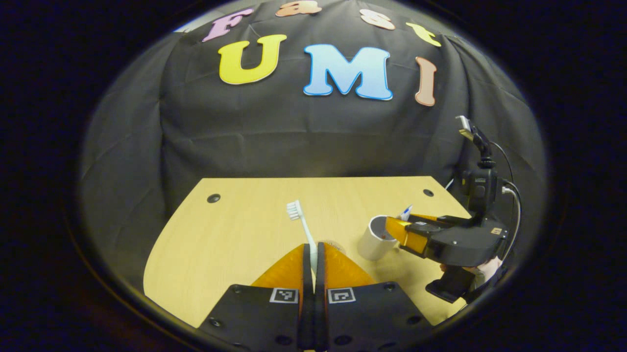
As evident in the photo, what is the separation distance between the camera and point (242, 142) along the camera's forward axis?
28.76 inches

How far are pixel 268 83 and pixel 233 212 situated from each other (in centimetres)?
66.4

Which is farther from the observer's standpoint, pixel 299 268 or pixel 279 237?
pixel 279 237

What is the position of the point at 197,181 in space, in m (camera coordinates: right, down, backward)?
(-0.759, 0.027, -0.806)

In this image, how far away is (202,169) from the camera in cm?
77.0

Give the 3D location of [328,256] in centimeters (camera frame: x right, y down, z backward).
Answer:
(1.2, 7.4, -11.2)

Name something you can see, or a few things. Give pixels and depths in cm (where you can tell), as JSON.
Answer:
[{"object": "white toothbrush", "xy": [308, 235]}, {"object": "coaster", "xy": [335, 243]}, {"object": "light wooden desktop", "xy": [235, 230], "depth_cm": 39.8}, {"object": "white cup", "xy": [373, 240], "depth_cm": 29.1}]

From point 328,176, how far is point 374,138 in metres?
0.349

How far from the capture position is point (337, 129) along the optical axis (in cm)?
73.2

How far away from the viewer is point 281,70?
1.837ft

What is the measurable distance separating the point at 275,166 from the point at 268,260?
589 millimetres

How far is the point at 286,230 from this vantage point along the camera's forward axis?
0.419 metres

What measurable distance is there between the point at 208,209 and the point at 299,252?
0.502 m

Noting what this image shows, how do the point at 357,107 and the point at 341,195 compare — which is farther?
the point at 357,107

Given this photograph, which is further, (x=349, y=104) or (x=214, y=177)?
(x=214, y=177)

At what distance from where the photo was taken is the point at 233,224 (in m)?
0.415

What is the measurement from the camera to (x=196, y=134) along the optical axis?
65.7 cm

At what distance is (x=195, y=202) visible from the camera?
0.480 m
